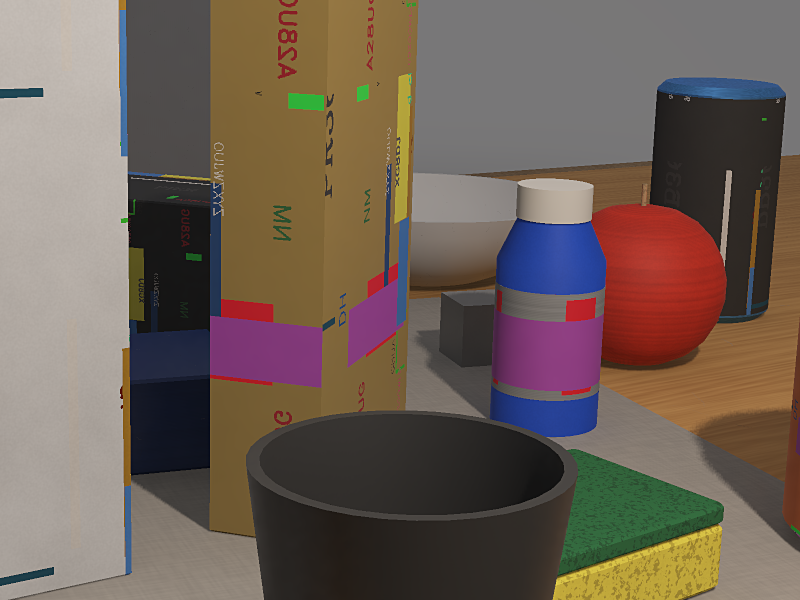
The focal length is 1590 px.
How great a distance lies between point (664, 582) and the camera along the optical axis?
467mm

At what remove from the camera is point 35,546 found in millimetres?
464

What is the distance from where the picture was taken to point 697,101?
80.0cm

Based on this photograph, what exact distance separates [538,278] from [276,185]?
6.24 inches

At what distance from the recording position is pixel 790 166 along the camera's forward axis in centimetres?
139.5

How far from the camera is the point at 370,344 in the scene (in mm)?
541

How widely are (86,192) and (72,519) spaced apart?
0.320 ft

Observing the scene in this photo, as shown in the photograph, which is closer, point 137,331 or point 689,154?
point 137,331

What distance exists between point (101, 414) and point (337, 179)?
102mm

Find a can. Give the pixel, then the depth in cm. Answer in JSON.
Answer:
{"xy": [724, 175], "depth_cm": 80.4}

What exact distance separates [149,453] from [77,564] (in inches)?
3.93

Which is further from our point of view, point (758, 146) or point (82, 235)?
point (758, 146)

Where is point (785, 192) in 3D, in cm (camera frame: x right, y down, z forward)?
(30.5, -8.5, 125.3)

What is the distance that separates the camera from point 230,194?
1.614 feet

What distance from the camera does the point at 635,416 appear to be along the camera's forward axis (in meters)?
0.657

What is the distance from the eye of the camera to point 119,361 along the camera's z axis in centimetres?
46.6

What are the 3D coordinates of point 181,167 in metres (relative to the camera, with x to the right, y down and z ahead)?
(-0.735, -0.446, 5.339)

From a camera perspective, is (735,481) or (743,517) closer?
(743,517)
